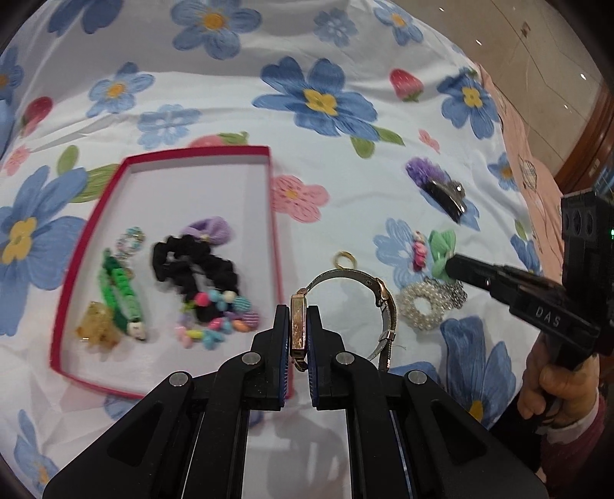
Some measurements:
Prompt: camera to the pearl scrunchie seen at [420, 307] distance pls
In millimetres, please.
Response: Roughly 227 millimetres.

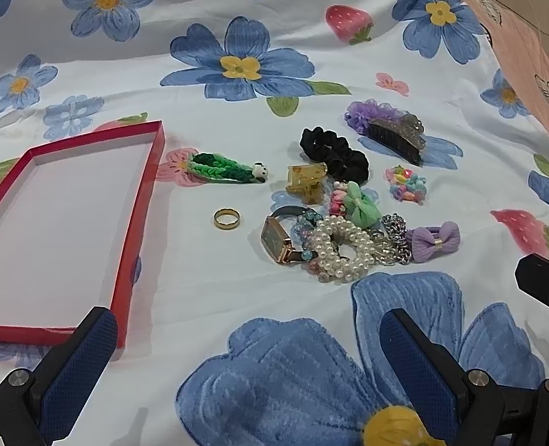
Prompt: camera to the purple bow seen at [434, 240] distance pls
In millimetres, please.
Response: Roughly 244 millimetres.

